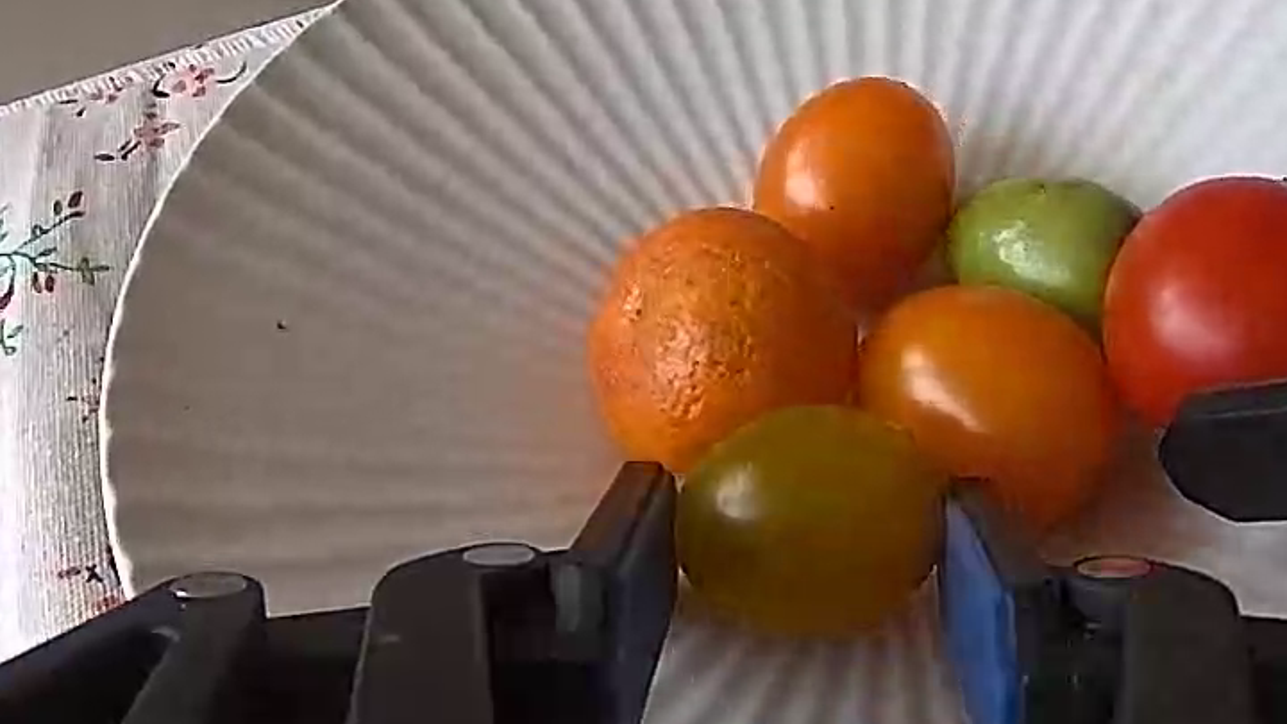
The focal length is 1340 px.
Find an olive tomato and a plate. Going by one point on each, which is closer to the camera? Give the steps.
Olive tomato: at (810, 521), depth ≈ 14.7 cm
Plate: at (345, 226), depth ≈ 18.7 cm
Depths: 14.7 < 18.7
Closer to the camera: olive tomato
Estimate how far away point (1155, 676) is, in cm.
9.0
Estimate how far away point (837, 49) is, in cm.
23.0
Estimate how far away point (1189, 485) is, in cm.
15.1
